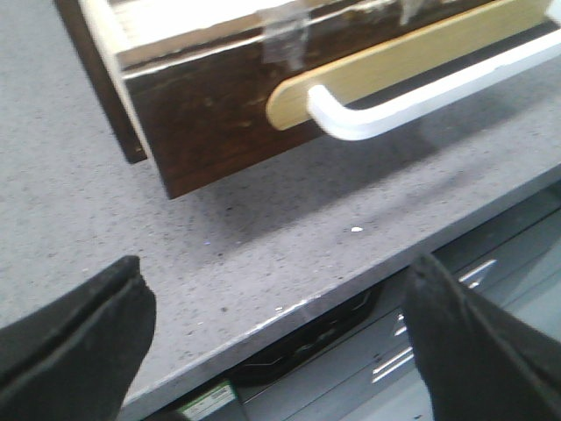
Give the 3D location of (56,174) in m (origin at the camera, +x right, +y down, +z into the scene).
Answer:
(-0.191, -0.014, 0.369)

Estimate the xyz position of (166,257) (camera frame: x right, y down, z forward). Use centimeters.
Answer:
(-8.4, 4.9, 31.5)

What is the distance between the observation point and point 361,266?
305 mm

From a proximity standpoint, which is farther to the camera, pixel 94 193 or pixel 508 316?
pixel 94 193

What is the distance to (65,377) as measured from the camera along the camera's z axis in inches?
2.87

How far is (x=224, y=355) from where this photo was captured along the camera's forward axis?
0.922 ft

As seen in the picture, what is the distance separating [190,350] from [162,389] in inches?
1.12

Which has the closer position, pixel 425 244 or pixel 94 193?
pixel 425 244

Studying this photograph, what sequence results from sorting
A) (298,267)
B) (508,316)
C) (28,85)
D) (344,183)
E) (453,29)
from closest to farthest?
1. (508,316)
2. (453,29)
3. (298,267)
4. (344,183)
5. (28,85)

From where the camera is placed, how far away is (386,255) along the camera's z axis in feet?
1.016

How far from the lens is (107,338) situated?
86 mm

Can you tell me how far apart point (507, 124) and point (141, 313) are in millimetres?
373

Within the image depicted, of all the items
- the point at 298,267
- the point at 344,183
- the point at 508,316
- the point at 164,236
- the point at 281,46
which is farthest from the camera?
the point at 344,183

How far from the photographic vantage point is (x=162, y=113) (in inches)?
6.73

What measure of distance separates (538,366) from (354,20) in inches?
5.78

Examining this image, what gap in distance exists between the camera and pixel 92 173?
36.8cm

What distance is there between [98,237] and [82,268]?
27mm

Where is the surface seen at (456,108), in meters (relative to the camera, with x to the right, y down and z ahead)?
(0.160, -0.076, 0.396)

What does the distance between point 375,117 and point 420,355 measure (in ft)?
0.336

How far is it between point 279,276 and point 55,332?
0.236 meters

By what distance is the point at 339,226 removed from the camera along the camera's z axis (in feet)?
1.068

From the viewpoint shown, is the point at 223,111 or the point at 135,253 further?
the point at 135,253

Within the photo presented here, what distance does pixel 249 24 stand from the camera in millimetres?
165
